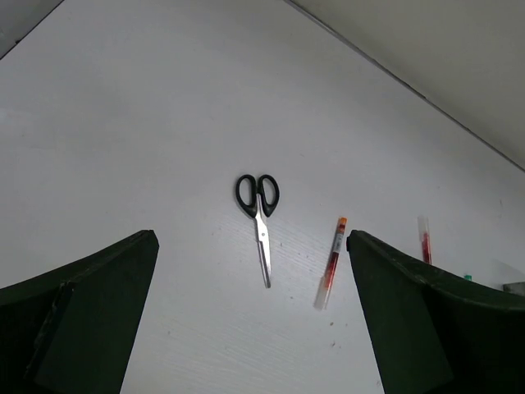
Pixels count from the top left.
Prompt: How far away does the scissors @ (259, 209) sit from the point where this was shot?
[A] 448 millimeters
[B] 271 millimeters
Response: A

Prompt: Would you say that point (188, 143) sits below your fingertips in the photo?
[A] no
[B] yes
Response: A

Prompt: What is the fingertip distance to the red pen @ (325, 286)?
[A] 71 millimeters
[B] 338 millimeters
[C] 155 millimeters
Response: B

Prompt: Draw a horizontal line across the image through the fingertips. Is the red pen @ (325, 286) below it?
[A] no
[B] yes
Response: B

